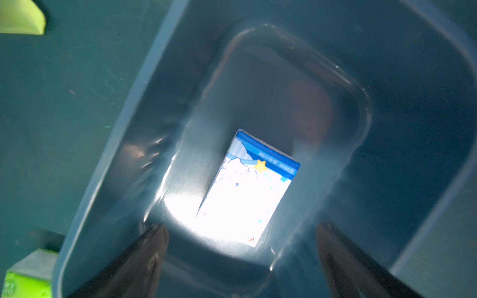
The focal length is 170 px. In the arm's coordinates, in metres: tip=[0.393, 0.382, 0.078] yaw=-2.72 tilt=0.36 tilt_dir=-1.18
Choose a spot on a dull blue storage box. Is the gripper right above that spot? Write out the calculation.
Dull blue storage box: pixel (345, 80)
Spot straight below the gripper: (238, 207)
Offset right in the picture ≈ 0.088 m
Offset up in the picture ≈ 0.093 m
Picture right, in the arm's axes = (cos(yaw), sin(yaw)) = (cos(-2.72), sin(-2.72)) = (-0.912, -0.409)
Picture up, in the arm's axes = (-sin(yaw), cos(yaw)) = (0.409, -0.912)
Move = offset right × picture right + offset up × picture up = 0.088 × (-0.912, -0.409) + 0.093 × (0.409, -0.912) = (-0.042, -0.121) m
Target = tip + move = (0.393, 0.382) + (-0.042, -0.121) = (0.351, 0.261) m
Distance to move = √((-0.042)² + (-0.121)²) = 0.128 m
Lined up (within 0.02 m)? 0.128 ≥ 0.02, so no
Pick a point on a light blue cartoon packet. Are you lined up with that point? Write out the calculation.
Light blue cartoon packet: pixel (257, 172)
Spot straight below the gripper: (238, 207)
Offset right in the picture ≈ 0.014 m
Offset up in the picture ≈ 0.026 m
Picture right, in the arm's axes = (cos(yaw), sin(yaw)) = (cos(-2.72), sin(-2.72)) = (-0.912, -0.409)
Picture up, in the arm's axes = (-sin(yaw), cos(yaw)) = (0.409, -0.912)
Move = offset right × picture right + offset up × picture up = 0.014 × (-0.912, -0.409) + 0.026 × (0.409, -0.912) = (-0.002, -0.029) m
Target = tip + move = (0.393, 0.382) + (-0.002, -0.029) = (0.391, 0.353) m
Distance to move = √((-0.002)² + (-0.029)²) = 0.029 m
Lined up (within 0.02 m)? 0.029 ≥ 0.02, so no
